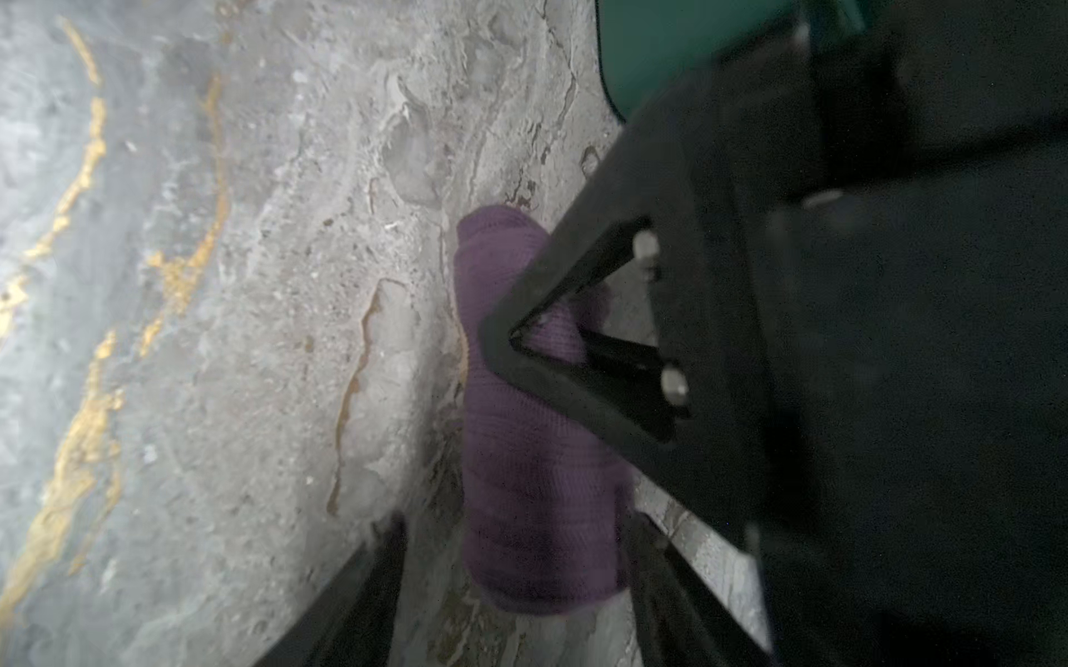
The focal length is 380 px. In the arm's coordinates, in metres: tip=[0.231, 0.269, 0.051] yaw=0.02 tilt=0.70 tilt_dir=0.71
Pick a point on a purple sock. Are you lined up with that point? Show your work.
Purple sock: at (547, 484)
Spot straight below the gripper: (494, 523)
Gap right in the image ≈ 0.012 m
Gap up in the image ≈ 0.010 m
Image right, in the arm's axes = (cos(yaw), sin(yaw)) = (cos(0.02), sin(0.02)) = (1.000, 0.020)
Image up, in the arm's axes = (-sin(yaw), cos(yaw)) = (-0.020, 1.000)
Move = gap right × image right + gap up × image up = 0.012 × (1.000, 0.020) + 0.010 × (-0.020, 1.000) = (0.012, 0.010) m
Goal = tip + move = (0.231, 0.269) + (0.012, 0.010) = (0.243, 0.279) m
Length of the move = √(0.012² + 0.010²) = 0.016 m
Lined up (within 0.02 m)? 0.016 < 0.02, so yes
